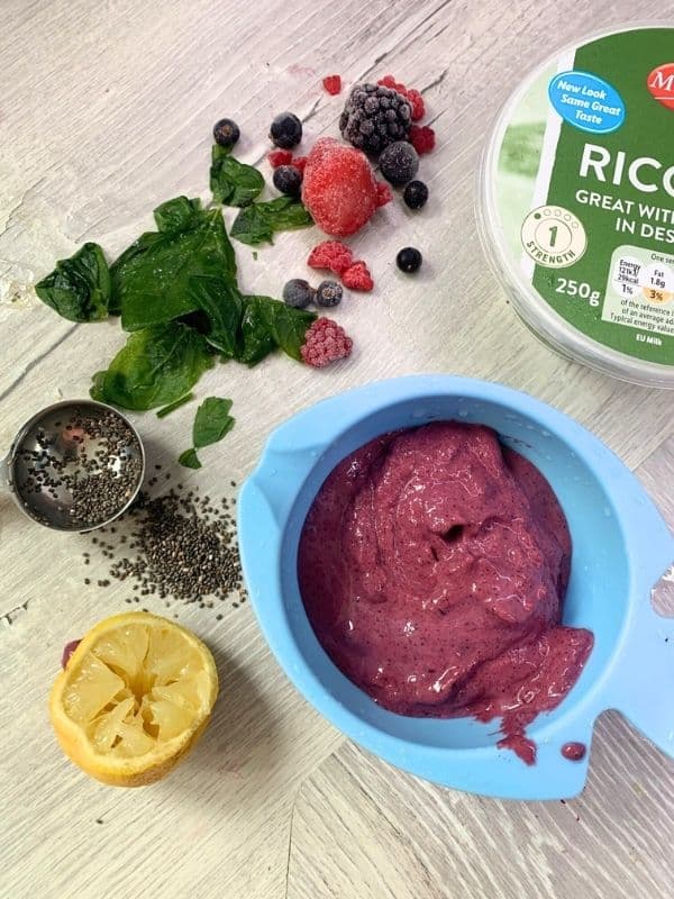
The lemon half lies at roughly 41cm from the camera.
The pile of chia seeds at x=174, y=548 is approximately 5cm in width.
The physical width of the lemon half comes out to 6cm.
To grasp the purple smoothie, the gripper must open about 9cm.
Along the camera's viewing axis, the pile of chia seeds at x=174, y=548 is 44cm out.
